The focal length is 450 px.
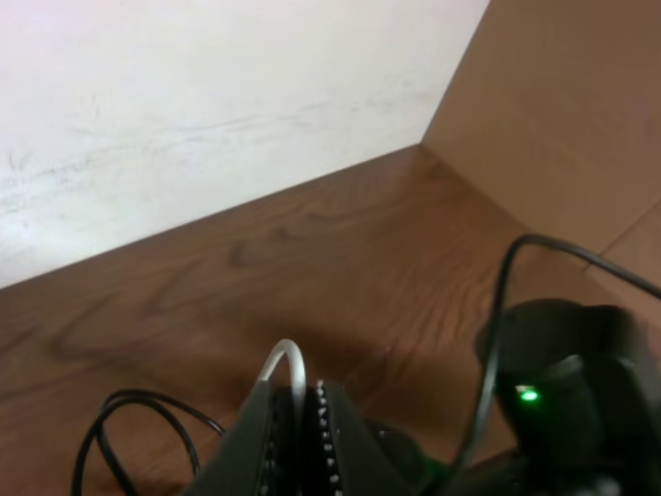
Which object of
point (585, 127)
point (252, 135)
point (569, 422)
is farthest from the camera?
point (585, 127)

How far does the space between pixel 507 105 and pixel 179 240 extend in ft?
2.07

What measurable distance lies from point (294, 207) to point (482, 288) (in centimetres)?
32.9

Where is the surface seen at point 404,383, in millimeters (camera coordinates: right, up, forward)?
(90, -169, 563)

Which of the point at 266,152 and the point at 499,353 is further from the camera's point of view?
the point at 266,152

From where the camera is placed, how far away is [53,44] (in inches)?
13.93

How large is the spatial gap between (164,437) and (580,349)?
15.07 inches

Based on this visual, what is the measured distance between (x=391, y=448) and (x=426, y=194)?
2.306 feet

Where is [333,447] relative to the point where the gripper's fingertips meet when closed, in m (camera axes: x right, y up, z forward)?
(0.008, 0.004, -0.029)

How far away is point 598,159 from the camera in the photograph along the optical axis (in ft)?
2.52

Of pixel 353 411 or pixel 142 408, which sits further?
pixel 142 408

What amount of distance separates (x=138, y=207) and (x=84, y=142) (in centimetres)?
12.5

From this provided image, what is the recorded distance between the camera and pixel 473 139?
35.79 inches

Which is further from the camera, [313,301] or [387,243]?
[387,243]

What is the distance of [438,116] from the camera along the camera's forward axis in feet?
3.10

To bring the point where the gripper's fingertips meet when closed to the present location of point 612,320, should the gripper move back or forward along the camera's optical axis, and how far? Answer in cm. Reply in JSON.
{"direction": "forward", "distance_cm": 11.7}

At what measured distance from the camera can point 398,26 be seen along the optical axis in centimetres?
66.9

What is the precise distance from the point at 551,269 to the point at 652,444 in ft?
2.23

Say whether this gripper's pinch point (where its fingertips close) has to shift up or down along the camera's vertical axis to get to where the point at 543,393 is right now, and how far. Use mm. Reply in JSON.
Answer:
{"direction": "down", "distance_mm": 30}

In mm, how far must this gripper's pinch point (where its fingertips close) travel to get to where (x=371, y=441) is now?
31

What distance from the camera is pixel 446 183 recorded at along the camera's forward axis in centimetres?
92.4

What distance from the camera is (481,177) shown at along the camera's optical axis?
0.93m

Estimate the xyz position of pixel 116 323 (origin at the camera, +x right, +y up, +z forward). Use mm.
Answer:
(-245, -86, 494)

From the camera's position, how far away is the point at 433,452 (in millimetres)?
512

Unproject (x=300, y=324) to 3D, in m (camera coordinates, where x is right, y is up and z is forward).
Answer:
(-0.039, -0.098, 0.574)

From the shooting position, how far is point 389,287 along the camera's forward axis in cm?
67.0

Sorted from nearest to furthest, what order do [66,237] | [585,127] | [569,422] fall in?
[569,422] < [66,237] < [585,127]
